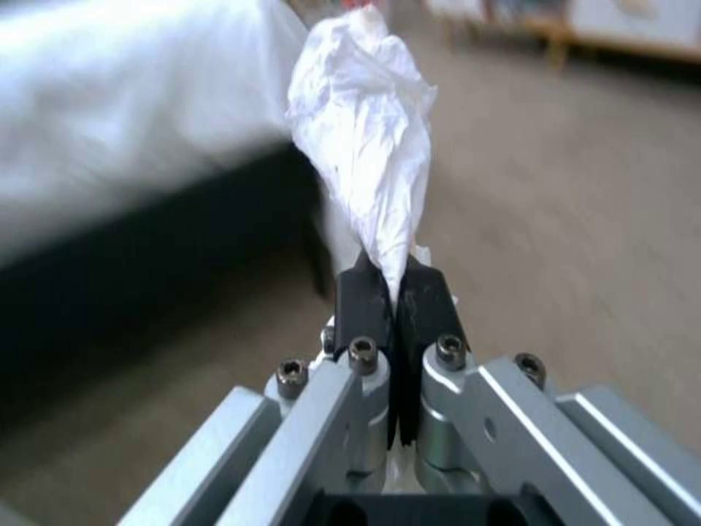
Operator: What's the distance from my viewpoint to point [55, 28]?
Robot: 489mm
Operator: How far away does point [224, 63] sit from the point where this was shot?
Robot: 569mm
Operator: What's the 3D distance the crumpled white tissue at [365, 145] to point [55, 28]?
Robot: 588mm
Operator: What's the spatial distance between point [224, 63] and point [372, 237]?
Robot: 548mm
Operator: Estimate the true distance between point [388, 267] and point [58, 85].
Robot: 593mm
